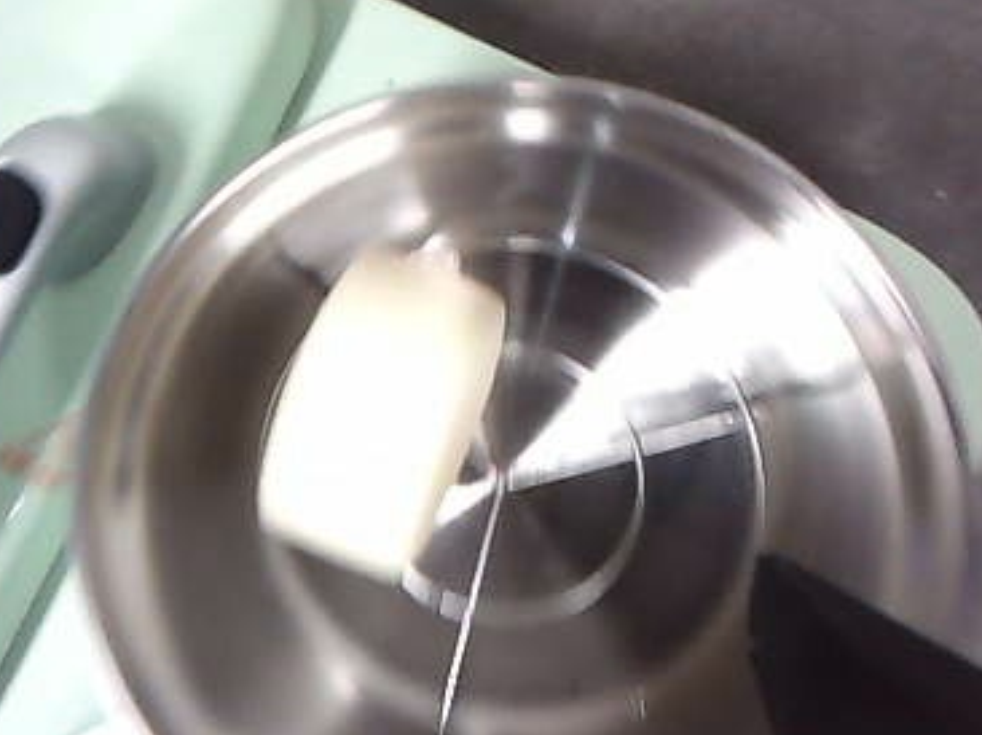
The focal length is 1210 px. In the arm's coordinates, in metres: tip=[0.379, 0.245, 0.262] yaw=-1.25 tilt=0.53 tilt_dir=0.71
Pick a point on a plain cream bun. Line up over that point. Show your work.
Plain cream bun: at (368, 406)
Spot straight below the gripper: (471, 519)
Offset right in the image ~ -0.014 m
Offset up in the image ~ 0.022 m
Image right, in the arm's axes = (cos(yaw), sin(yaw)) = (cos(-1.25), sin(-1.25)) = (0.315, -0.949)
Image up, in the arm's axes = (-sin(yaw), cos(yaw)) = (0.949, 0.315)
Move = offset right * image right + offset up * image up = -0.014 * (0.315, -0.949) + 0.022 * (0.949, 0.315) = (0.016, 0.020) m
Target = tip + move = (0.379, 0.245) + (0.016, 0.020) = (0.395, 0.265) m
Distance to move = sqrt(0.016**2 + 0.020**2) = 0.026 m
Lined up before moving (within 0.02 m)? 0.026 >= 0.02, so no
